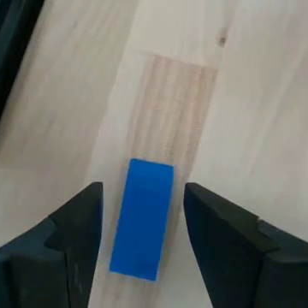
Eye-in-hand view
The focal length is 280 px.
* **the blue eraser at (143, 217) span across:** 2 cm.
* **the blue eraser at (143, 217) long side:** 5 cm.
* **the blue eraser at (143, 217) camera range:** 12 cm.
